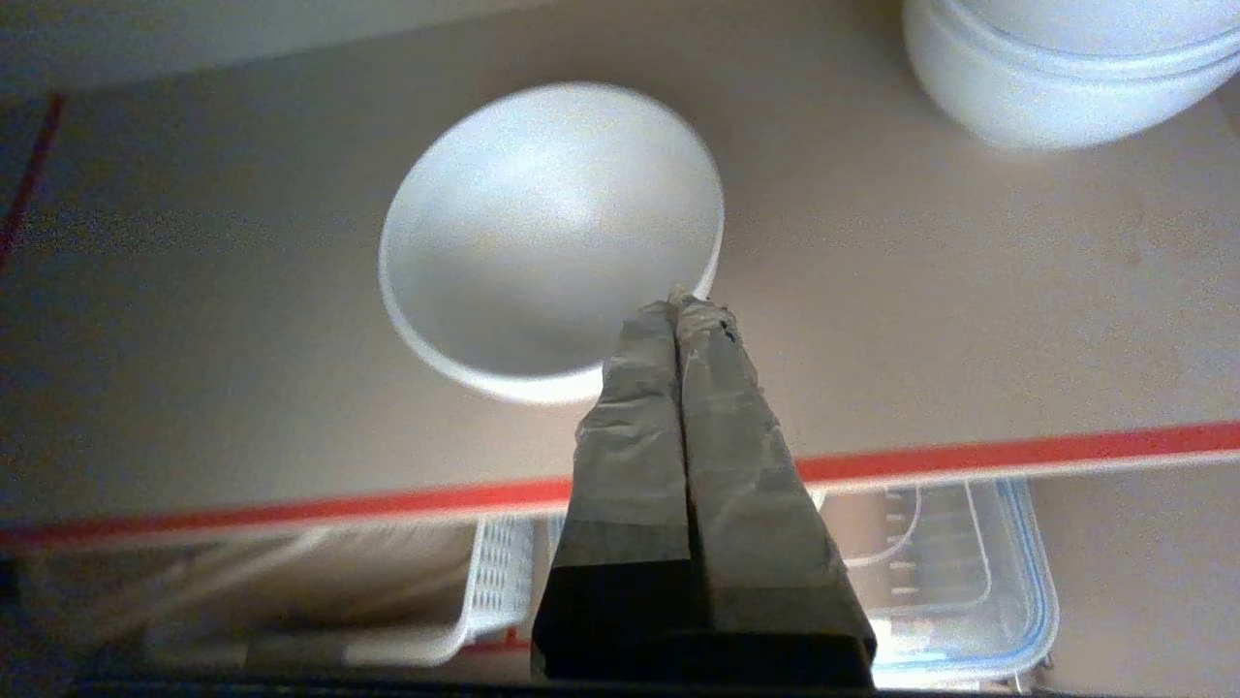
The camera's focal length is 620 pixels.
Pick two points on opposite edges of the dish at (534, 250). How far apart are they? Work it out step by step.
Physical size ≈ 12.5 cm
Opposite edges: (418, 356), (681, 119)
Size in pixels = sqrt((681 - 418)^2 + (356 - 119)^2) = 354 px
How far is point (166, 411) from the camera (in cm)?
28.0
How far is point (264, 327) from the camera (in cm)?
29.1
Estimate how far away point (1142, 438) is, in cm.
20.9
